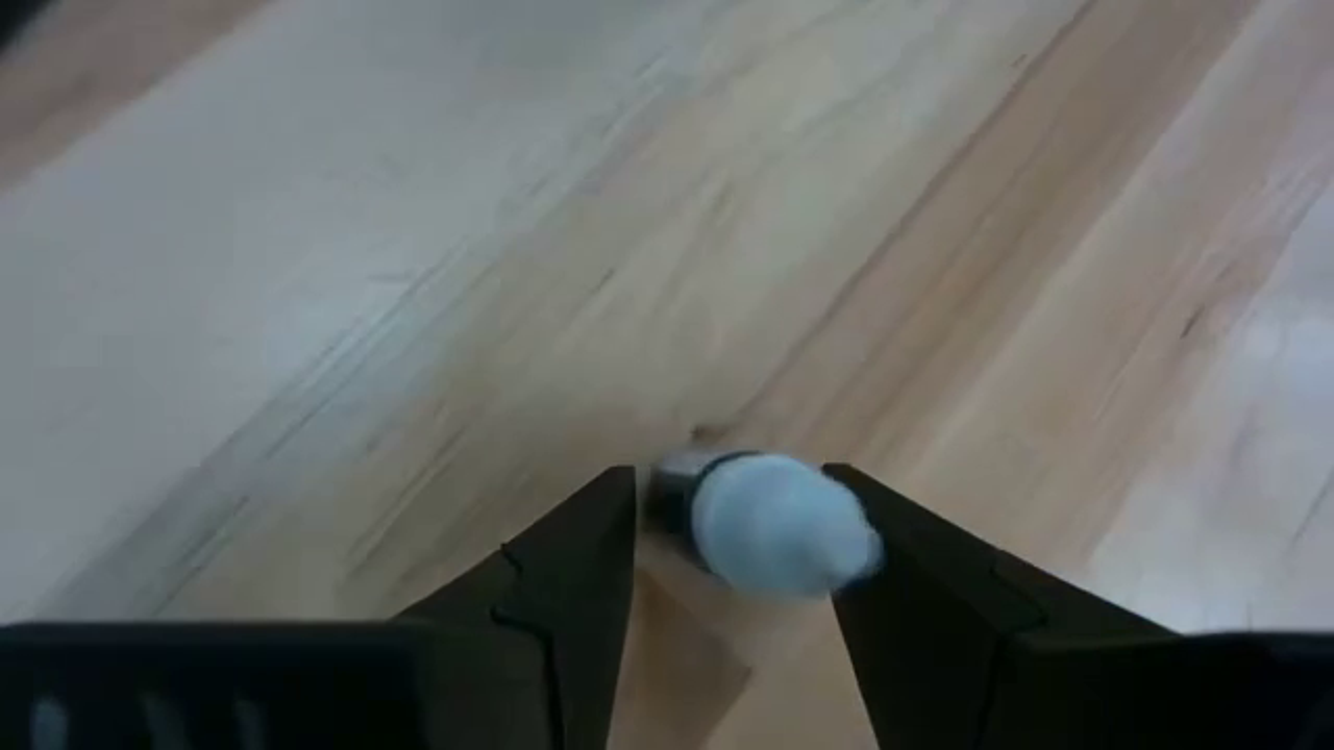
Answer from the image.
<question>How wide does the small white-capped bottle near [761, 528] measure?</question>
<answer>1.8 cm</answer>
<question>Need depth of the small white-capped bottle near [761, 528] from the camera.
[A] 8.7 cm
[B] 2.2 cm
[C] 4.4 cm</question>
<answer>[A] 8.7 cm</answer>
